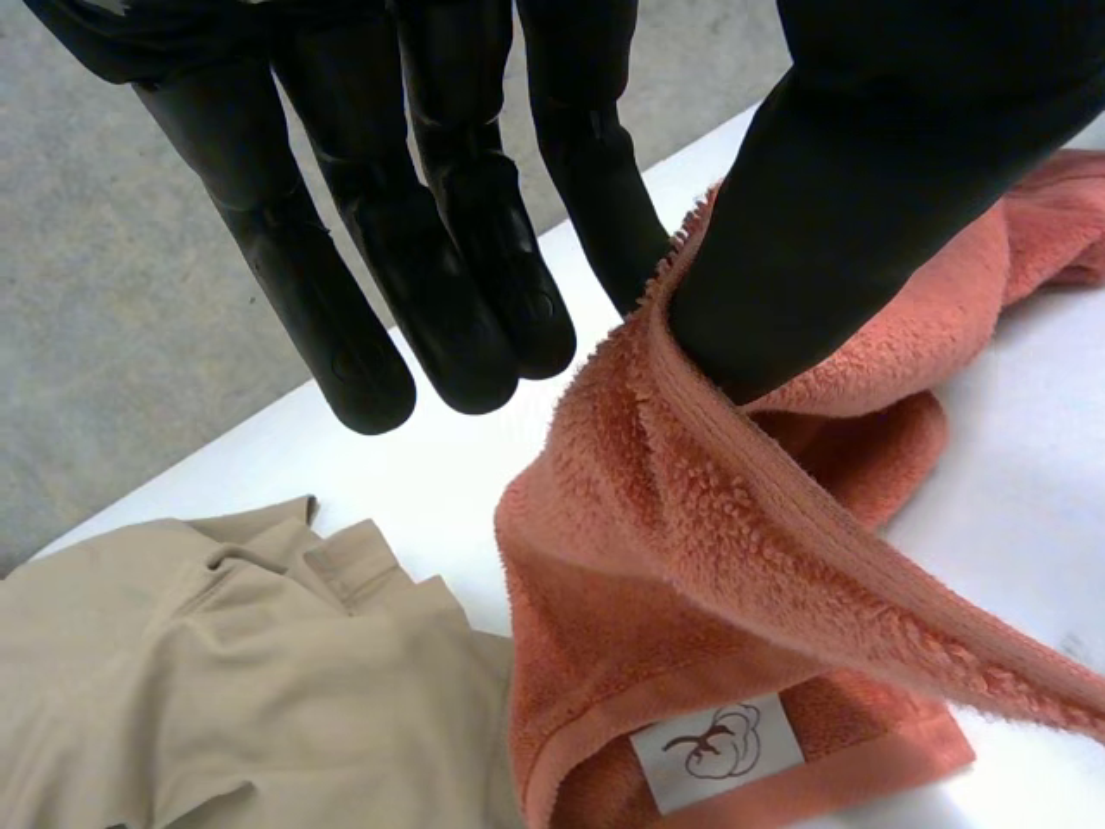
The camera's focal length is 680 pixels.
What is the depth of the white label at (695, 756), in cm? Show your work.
True span ≈ 5.0 cm
Edge pixels: (646, 775), (788, 722)
Apparent span = √((788 − 646)² + (775 − 722)²) = 152 px
Depth = focal length × true span / apparent span = 680 × 5.0 / 152 = 22.4 cm
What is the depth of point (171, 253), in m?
0.642
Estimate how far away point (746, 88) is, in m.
0.857
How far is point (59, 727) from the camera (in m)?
0.283
